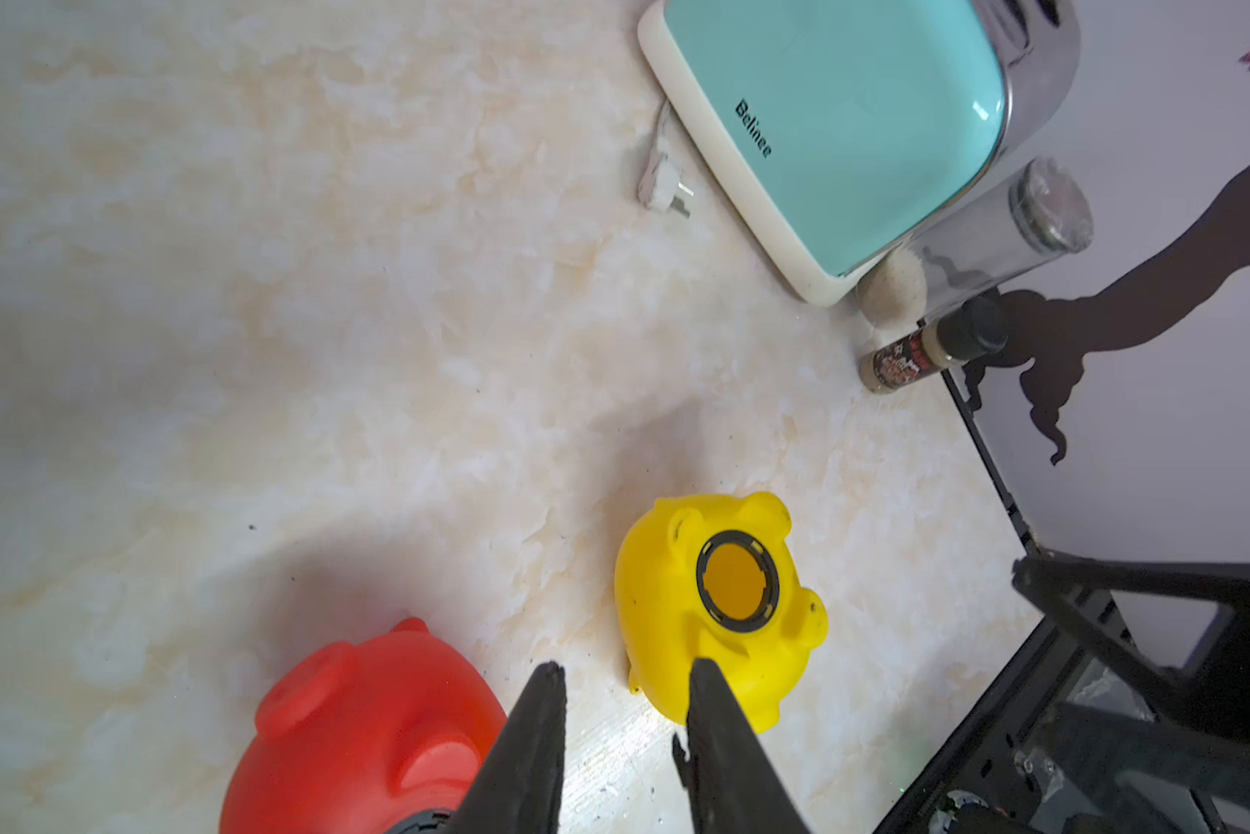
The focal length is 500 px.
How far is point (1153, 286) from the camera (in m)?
0.414
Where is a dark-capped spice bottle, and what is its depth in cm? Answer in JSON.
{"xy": [964, 334], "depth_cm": 36.5}
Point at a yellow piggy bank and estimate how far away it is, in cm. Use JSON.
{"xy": [712, 597], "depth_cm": 25.1}
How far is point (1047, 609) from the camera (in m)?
0.205
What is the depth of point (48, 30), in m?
0.269
